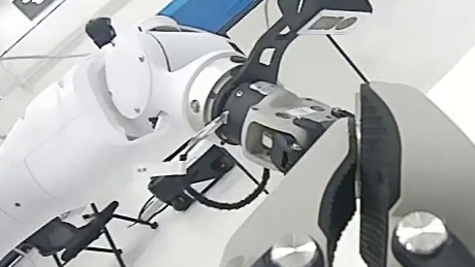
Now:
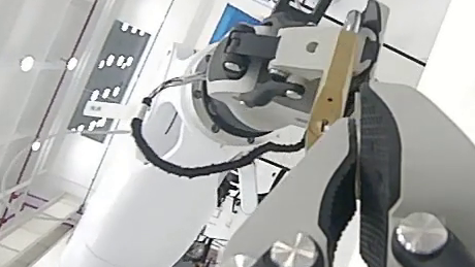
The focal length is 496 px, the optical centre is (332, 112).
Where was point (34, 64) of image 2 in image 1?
out of view
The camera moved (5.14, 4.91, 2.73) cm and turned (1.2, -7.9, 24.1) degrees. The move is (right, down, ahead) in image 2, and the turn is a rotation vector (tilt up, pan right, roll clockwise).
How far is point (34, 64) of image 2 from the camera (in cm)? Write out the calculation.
Same point in image 1: out of view, so can't triangulate
Estimated depth ≈ 561.9 cm
